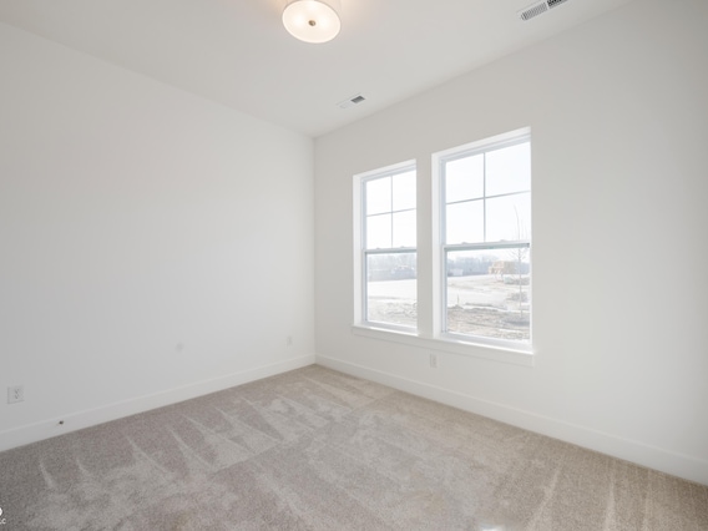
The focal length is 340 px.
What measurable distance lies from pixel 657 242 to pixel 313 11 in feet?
8.40

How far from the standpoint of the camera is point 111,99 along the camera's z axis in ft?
9.57

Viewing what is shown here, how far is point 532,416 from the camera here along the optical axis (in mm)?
2562

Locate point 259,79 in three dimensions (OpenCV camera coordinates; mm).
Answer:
(-852, -1700, 3097)

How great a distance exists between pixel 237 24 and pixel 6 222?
216cm

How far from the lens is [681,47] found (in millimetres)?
1968

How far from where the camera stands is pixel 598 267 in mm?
2272

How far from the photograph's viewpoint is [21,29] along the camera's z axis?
2.53 m

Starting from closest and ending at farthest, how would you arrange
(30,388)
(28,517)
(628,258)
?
1. (28,517)
2. (628,258)
3. (30,388)

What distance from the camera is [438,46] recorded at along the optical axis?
8.57ft

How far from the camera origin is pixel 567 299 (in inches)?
94.8

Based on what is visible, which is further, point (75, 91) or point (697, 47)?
point (75, 91)

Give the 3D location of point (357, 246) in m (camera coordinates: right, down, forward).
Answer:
(0.05, -0.23, 4.04)

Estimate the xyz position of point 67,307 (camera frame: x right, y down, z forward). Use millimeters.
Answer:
(-2241, 329, 2715)

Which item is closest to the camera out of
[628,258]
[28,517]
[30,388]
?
[28,517]

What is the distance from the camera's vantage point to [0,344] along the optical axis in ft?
8.03

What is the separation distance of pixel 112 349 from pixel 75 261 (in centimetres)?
79

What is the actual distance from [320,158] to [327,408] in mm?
2999

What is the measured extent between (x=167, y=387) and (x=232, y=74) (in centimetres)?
293

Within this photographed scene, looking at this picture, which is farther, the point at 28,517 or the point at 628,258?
the point at 628,258

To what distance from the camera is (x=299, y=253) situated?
171 inches

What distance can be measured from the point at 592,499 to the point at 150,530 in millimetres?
2304

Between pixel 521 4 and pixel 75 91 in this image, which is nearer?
pixel 521 4
